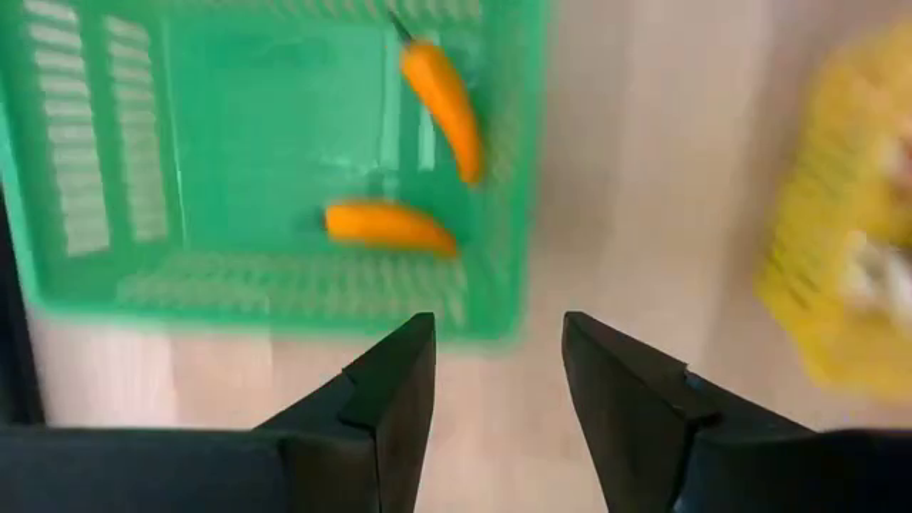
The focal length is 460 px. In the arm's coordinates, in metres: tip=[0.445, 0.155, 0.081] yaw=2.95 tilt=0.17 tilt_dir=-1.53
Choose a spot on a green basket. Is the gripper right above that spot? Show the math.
Green basket: at (271, 157)
Spot straight below the gripper: (498, 308)
Gap right in the picture ≈ -0.087 m
Gap up in the picture ≈ 0.046 m
Picture right, in the arm's axes = (cos(yaw), sin(yaw)) = (cos(2.95), sin(2.95)) = (-0.982, 0.190)
Picture up, in the arm's axes = (-sin(yaw), cos(yaw)) = (-0.190, -0.982)
Move = gap right * picture right + gap up * picture up = -0.087 * (-0.982, 0.190) + 0.046 * (-0.190, -0.982) = (0.077, -0.062) m
Target = tip + move = (0.445, 0.155) + (0.077, -0.062) = (0.522, 0.093) m
Length of the move = sqrt(0.077^2 + (-0.062)^2) = 0.099 m
Lined up (within 0.02 m)? 0.099 >= 0.02, so no
